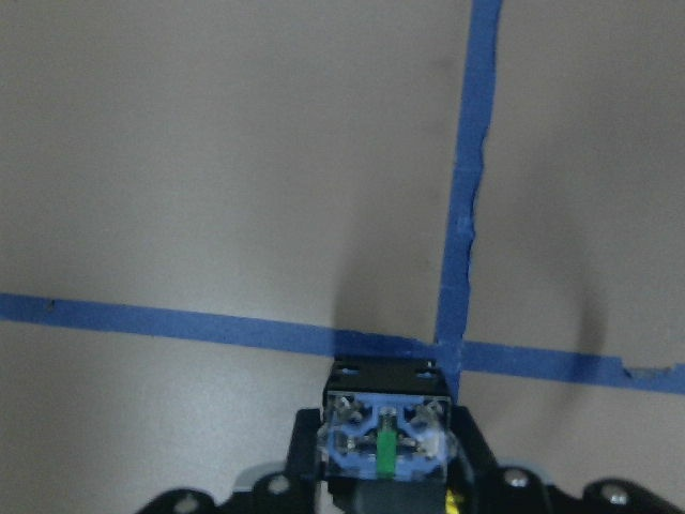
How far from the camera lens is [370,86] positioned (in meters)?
0.16

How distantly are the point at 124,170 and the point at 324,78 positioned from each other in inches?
2.93

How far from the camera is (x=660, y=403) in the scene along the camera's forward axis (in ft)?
0.51

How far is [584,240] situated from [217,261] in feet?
0.39

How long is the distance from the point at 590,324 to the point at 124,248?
6.14 inches

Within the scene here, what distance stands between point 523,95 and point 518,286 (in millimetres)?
59

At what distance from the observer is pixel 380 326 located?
16.4 centimetres

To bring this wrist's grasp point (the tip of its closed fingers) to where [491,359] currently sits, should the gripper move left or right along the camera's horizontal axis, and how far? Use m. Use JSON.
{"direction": "right", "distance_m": 0.036}

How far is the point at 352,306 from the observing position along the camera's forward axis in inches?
6.47

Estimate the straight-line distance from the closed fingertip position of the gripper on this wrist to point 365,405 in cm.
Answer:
3.1

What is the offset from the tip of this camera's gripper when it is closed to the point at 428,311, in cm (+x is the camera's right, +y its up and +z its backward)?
(1.5, 4.1, -0.1)

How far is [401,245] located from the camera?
0.528ft

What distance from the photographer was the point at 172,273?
0.17 meters

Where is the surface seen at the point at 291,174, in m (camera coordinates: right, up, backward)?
(-0.017, 0.028, -0.163)

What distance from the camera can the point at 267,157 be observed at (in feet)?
0.54

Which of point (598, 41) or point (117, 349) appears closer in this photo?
point (598, 41)

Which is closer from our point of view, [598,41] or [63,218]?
[598,41]

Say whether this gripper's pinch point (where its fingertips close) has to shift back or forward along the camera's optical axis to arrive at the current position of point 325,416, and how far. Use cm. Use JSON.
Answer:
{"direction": "back", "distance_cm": 2.4}

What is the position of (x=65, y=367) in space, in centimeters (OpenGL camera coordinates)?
(-9.9, -3.9, -17.7)

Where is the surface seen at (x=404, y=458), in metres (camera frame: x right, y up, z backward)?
(0.016, -0.053, -0.133)

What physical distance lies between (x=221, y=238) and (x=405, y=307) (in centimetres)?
6.6

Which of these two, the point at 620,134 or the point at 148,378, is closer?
the point at 620,134

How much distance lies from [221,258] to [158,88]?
0.06 metres

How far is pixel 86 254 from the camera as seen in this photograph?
0.567 feet

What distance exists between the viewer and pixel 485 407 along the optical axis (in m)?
0.16
